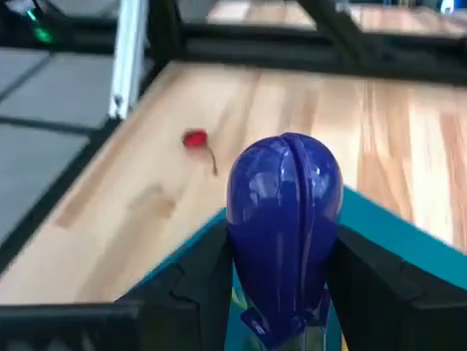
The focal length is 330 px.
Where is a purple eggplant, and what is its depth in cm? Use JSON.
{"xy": [285, 224], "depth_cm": 7.8}
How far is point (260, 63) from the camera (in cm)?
36.8
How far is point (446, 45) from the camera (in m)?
0.345
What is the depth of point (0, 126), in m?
1.679
